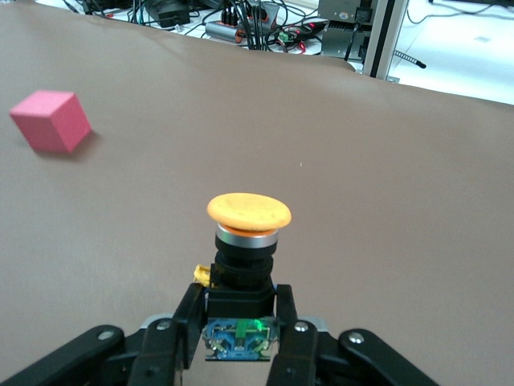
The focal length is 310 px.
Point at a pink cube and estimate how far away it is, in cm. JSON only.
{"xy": [50, 118], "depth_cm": 38.9}
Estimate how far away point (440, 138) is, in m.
0.43
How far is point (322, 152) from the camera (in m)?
0.42
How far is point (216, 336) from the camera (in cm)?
14.5
